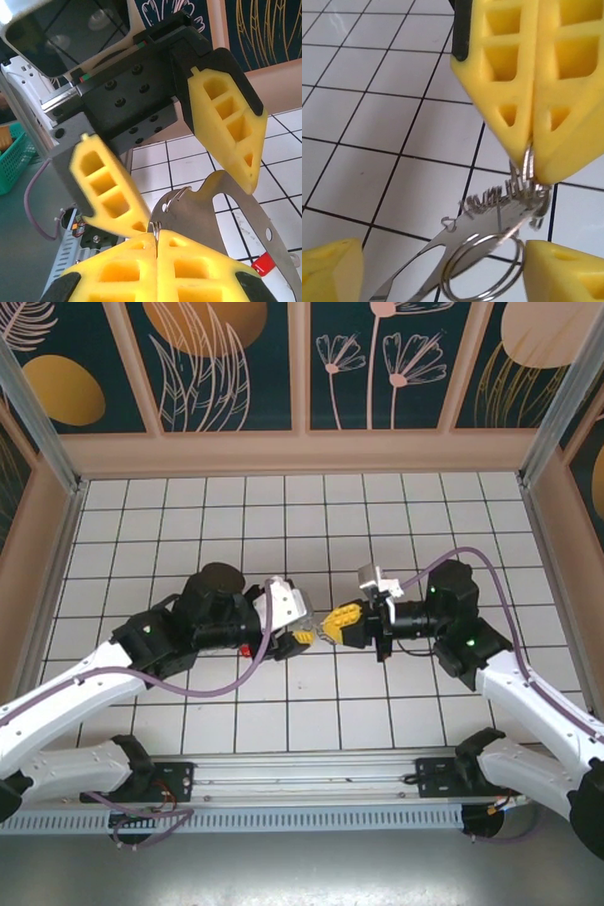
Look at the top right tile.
### Distance of the flat silver blade at [408, 289] from the gripper fingertips (centimetres)? Roughly is fine. Format: JSON
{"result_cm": 27}

